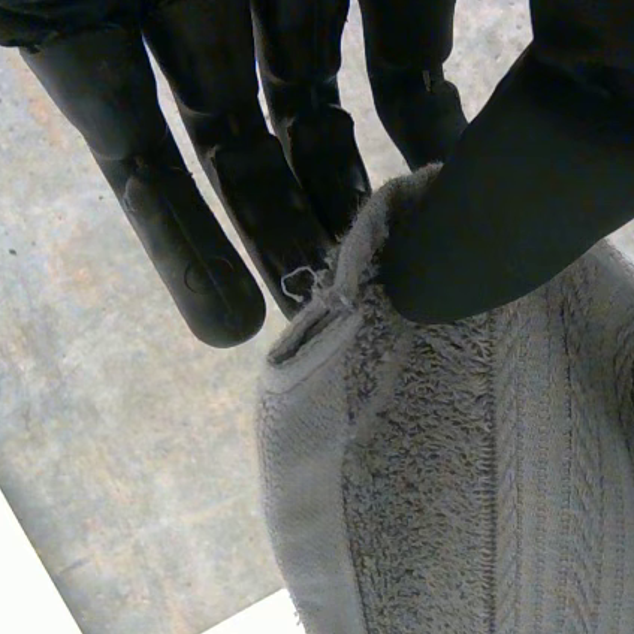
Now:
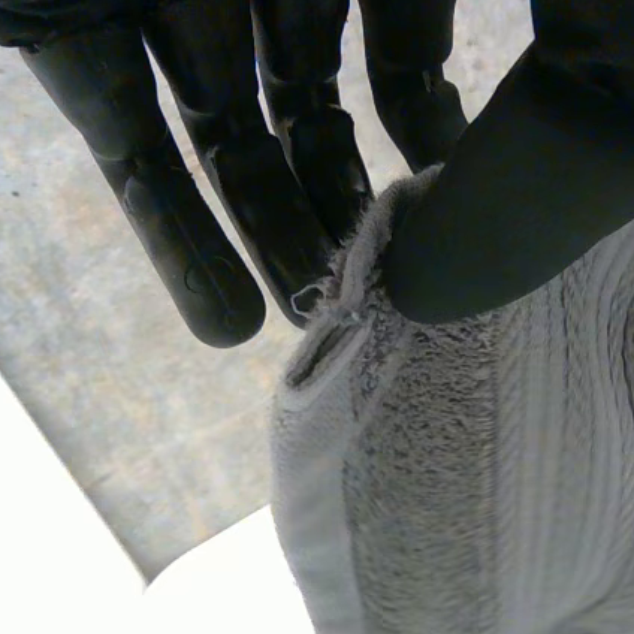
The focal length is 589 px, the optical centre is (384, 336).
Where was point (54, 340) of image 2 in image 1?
[37, 408]
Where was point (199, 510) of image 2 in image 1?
[180, 605]
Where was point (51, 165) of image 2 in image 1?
[52, 224]
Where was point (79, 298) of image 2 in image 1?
[69, 364]
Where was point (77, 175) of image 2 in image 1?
[78, 235]
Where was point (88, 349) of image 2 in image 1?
[74, 419]
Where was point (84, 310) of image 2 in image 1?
[73, 377]
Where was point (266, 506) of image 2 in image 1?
[256, 603]
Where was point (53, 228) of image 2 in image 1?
[48, 289]
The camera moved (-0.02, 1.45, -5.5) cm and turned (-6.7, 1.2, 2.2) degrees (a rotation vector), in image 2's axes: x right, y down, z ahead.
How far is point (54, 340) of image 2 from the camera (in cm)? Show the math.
In image 1: (37, 408)
Lens distortion: small
Corrected for the turn = (37, 408) rotated by (6.7, -1.2, -2.2) degrees = (25, 353)
Shift in x = 25 - 54 = -29 px
Pixels from centre = 25 - 384 = -359 px
Depth = (focal length * move right - pixels from centre * move ahead) / shift = (589 * (-0.02) - (-359) * (-5.5)) / (-29) = (-11.78 - 1974.5) / (-29) = -1986.28 / (-29) = 68.5 cm
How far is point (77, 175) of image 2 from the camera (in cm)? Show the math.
In image 1: (78, 235)
Lens distortion: small
Corrected for the turn = (78, 235) rotated by (6.7, -1.2, -2.2) degrees = (49, 173)
Shift in x = 49 - 77 = -28 px
Pixels from centre = 49 - 384 = -335 px
Depth = (focal length * move right - pixels from centre * move ahead) / shift = (589 * (-0.02) - (-335) * (-5.5)) / (-28) = (-11.78 - 1842.5) / (-28) = -1854.28 / (-28) = 66.2 cm
